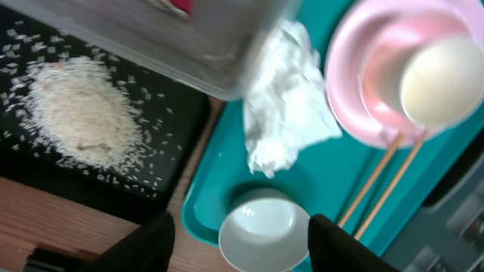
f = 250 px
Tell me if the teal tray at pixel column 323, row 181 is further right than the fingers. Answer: Yes
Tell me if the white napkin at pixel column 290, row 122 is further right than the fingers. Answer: Yes
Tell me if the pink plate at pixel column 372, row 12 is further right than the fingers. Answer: Yes
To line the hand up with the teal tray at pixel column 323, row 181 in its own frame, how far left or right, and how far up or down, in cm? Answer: You'd move 11.0 cm right and 13.1 cm down.
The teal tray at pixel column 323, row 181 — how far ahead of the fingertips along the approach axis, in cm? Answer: Close to 20.4 cm.
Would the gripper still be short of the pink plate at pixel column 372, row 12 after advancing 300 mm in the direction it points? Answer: No
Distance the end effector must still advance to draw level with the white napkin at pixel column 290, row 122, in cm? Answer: That'd be 19.3 cm.
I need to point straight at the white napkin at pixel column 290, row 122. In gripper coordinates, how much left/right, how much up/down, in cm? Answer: It's 5.5 cm right and 3.8 cm down.
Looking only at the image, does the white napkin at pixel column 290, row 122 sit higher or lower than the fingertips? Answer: The white napkin at pixel column 290, row 122 is higher in the image.
